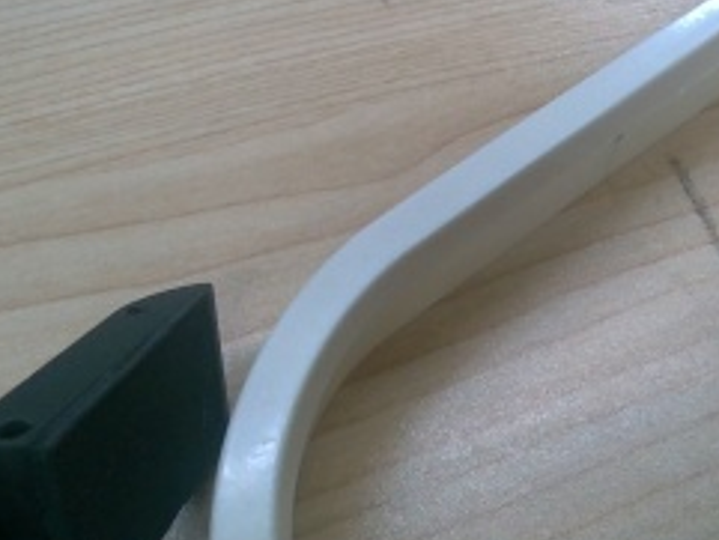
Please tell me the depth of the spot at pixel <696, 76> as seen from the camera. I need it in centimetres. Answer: approximately 8.6cm
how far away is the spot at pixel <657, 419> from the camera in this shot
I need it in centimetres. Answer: approximately 9.3cm
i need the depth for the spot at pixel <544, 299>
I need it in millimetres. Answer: approximately 104mm
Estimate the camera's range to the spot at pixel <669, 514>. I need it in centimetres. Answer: approximately 8.7cm
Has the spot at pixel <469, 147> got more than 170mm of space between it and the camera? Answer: no
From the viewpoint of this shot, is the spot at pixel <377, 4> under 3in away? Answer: no
